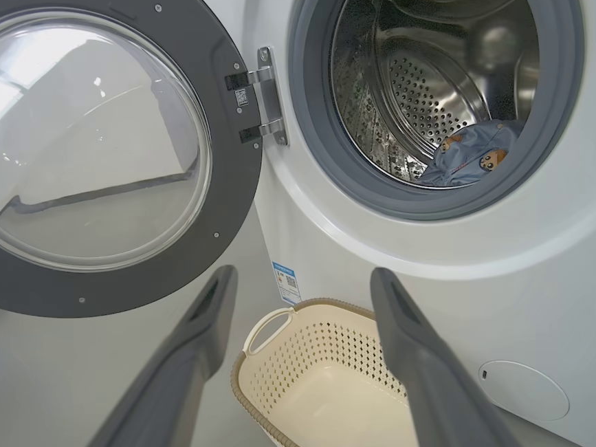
Prompt: nearer the camera? the spot at [548, 117] or the spot at [300, 364]
Response: spot at [548, 117]

Prompt: nearer the camera? the spot at [263, 357] or the spot at [247, 232]
Response: spot at [263, 357]

Prompt: nearer the camera? the spot at [126, 291] or the spot at [333, 228]
Response: spot at [126, 291]

